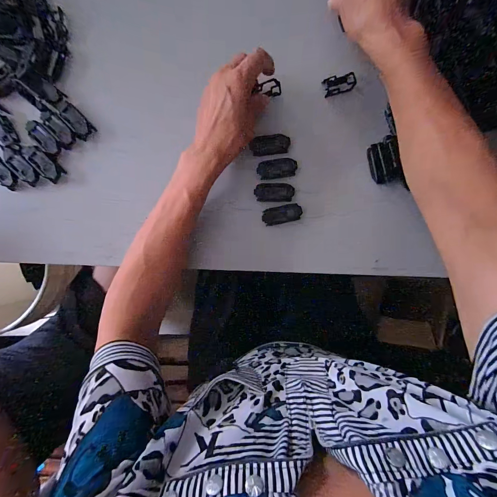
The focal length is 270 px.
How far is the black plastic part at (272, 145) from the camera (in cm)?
33.3
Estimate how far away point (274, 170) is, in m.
0.340
